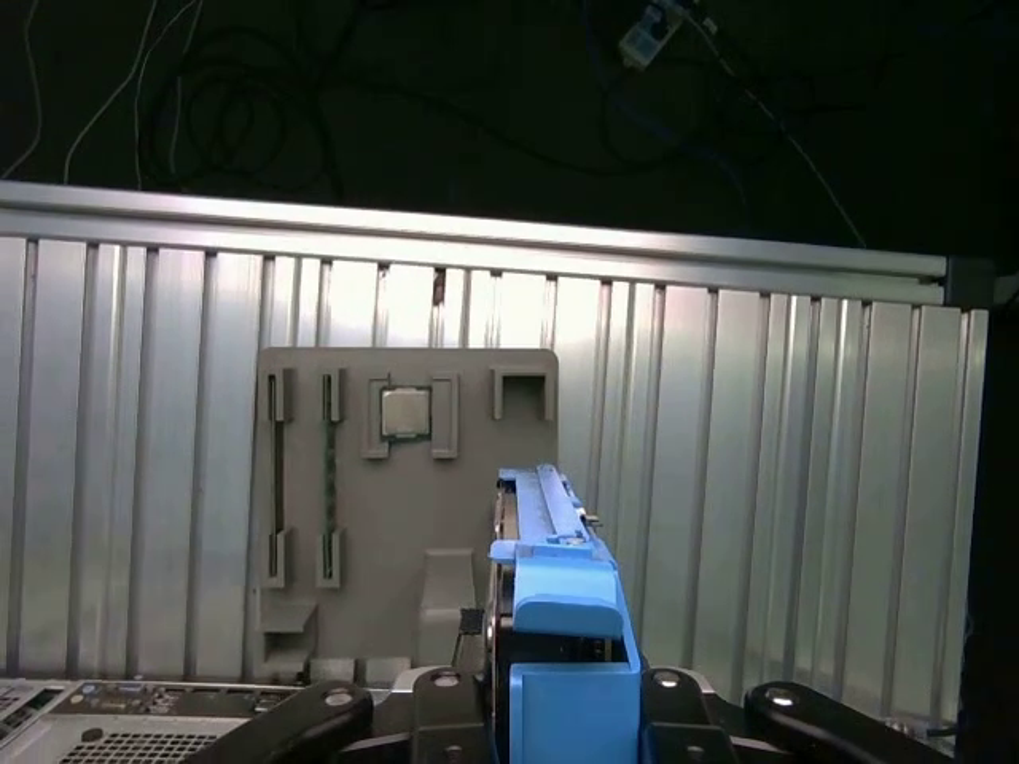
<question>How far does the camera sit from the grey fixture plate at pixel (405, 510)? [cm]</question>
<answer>43.7 cm</answer>
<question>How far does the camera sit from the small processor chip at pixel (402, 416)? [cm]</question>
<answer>42.8 cm</answer>
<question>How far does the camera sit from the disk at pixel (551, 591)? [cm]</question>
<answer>11.1 cm</answer>
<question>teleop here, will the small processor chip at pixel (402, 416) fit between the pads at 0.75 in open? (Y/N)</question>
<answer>N</answer>
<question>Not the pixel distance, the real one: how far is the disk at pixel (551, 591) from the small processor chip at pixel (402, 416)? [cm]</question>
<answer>32.7 cm</answer>
